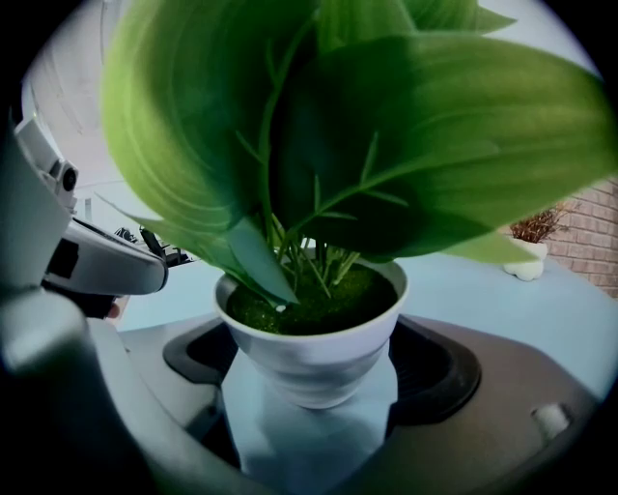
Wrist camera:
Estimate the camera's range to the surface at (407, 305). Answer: 169 millimetres
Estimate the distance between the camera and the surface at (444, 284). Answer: 196 millimetres
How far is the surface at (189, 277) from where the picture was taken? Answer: 309 millimetres
